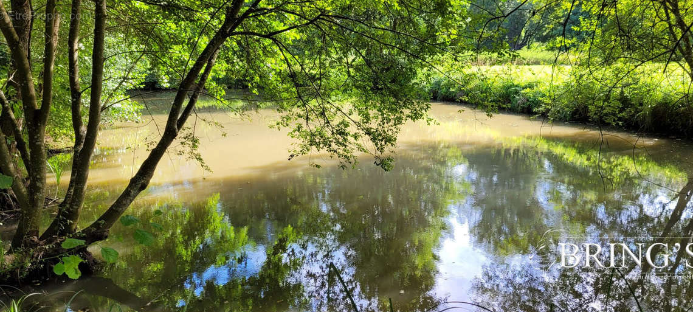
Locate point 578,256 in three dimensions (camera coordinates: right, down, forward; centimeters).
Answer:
(241, 105, 460)

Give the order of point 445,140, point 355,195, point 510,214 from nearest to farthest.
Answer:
point 510,214, point 355,195, point 445,140

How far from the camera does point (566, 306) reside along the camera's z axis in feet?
12.0

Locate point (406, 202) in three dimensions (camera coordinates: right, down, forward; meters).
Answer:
(0.92, 0.71, 6.82)

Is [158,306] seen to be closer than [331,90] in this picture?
Yes

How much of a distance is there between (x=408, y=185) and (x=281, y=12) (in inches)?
164

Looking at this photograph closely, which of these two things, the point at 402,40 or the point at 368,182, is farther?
the point at 368,182

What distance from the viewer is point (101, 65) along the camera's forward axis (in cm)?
378

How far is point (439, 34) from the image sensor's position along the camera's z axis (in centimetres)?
418

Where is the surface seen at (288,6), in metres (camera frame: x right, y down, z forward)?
(-0.61, -1.57, 4.73)

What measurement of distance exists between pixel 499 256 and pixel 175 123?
358 centimetres

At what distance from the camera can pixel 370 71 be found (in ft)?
15.3

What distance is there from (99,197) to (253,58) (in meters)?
4.25

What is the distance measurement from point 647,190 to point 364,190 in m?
4.38

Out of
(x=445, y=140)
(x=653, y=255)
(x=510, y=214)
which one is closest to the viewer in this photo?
(x=653, y=255)

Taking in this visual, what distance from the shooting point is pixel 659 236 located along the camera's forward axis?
503 centimetres

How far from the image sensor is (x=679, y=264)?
4311 mm

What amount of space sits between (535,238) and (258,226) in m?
3.49

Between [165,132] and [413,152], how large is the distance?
7175mm

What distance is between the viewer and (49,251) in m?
4.15

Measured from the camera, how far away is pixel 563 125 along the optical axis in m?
13.5

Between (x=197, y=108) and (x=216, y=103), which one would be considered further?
(x=197, y=108)

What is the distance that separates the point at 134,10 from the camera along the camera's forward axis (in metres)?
4.63
